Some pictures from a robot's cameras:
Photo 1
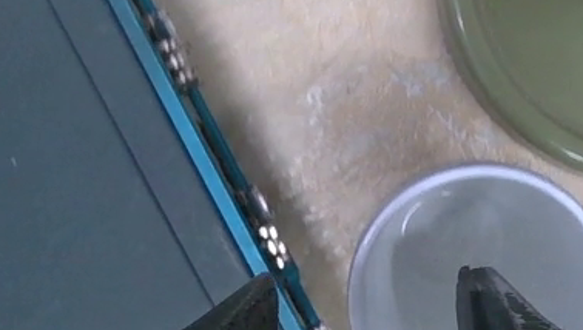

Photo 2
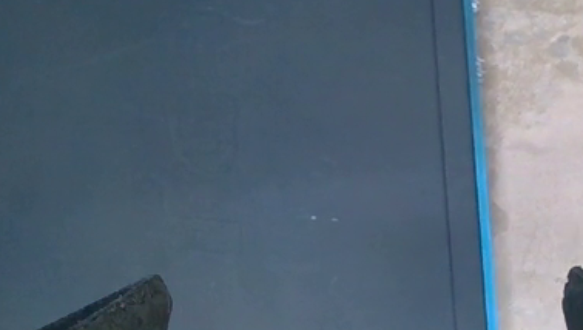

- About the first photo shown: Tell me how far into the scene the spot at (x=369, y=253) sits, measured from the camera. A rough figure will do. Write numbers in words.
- Seventeen centimetres
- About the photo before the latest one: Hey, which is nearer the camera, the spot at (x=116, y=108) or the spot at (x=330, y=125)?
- The spot at (x=116, y=108)
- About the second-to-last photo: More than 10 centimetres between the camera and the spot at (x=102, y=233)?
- Yep
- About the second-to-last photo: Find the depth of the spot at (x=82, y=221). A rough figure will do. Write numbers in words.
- Twenty-two centimetres
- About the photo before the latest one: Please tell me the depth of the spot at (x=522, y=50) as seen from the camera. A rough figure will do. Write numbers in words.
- Twenty-three centimetres
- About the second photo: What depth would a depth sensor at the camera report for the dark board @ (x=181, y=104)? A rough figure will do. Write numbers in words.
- Thirty-five centimetres
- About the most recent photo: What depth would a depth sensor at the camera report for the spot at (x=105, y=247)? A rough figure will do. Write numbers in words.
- Thirty-five centimetres
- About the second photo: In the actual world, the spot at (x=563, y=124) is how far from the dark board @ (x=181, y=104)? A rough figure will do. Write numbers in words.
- Twenty-one centimetres
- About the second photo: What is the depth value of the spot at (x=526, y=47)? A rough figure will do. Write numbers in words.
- Thirty-six centimetres
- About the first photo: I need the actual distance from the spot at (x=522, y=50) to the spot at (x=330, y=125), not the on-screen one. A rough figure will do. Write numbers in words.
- Eight centimetres
